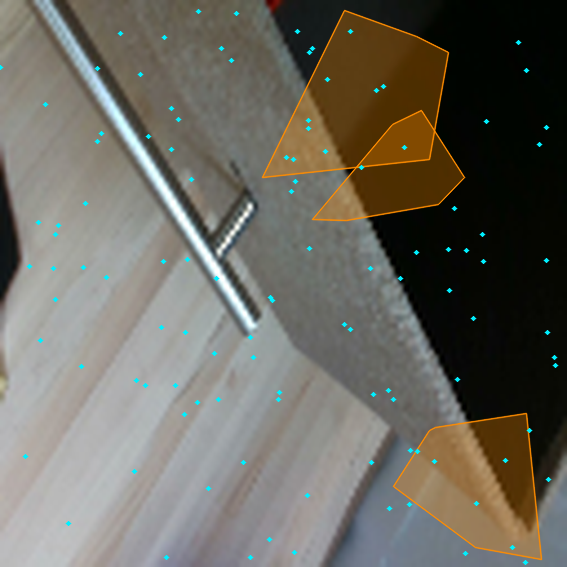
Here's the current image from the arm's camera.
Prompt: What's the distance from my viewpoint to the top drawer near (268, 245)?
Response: About 28.1cm.

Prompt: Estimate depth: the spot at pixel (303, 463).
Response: About 65.2cm.

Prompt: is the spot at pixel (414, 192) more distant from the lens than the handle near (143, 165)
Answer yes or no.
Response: Yes.

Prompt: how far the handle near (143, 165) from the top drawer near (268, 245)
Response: About 7.5cm.

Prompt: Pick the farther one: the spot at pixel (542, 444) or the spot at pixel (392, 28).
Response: The spot at pixel (392, 28).

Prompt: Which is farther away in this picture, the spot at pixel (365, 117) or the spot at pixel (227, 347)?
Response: The spot at pixel (227, 347).

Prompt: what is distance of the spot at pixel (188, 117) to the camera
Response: About 26.4cm.

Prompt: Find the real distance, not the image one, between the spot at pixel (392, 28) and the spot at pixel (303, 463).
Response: About 40.9cm.

